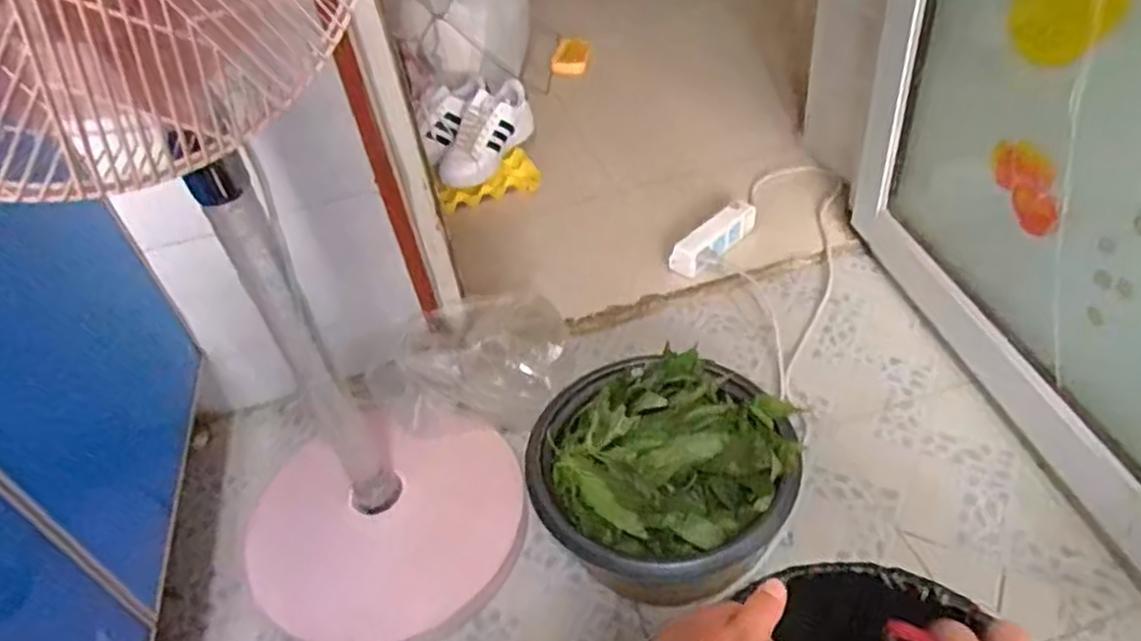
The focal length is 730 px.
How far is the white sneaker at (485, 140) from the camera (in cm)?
138.9
